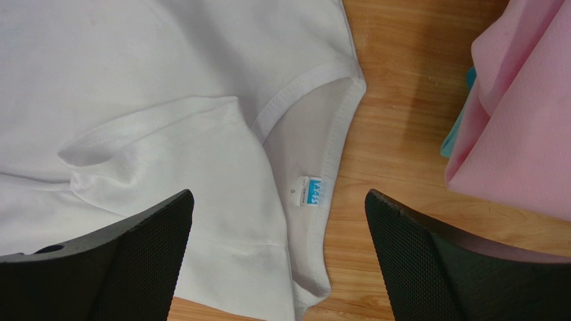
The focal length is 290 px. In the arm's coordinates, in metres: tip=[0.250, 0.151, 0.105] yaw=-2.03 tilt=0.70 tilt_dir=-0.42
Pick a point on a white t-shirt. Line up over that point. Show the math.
White t-shirt: at (171, 96)
Where the gripper would land: (286, 160)
Error right in the image ≈ -0.092 m
Error up in the image ≈ 0.054 m
Image right, in the arm's axes = (cos(yaw), sin(yaw)) = (cos(-2.03), sin(-2.03)) = (-0.443, -0.896)
Image up, in the arm's axes = (-sin(yaw), cos(yaw)) = (0.896, -0.443)
Move = error right · image right + error up · image up = -0.092 · (-0.443, -0.896) + 0.054 · (0.896, -0.443) = (0.089, 0.059) m
New position = tip + move = (0.250, 0.151) + (0.089, 0.059) = (0.339, 0.210) m
Distance to move = √(0.089² + 0.059²) = 0.107 m
Already lined up (within 0.02 m)? 0.107 ≥ 0.02, so no
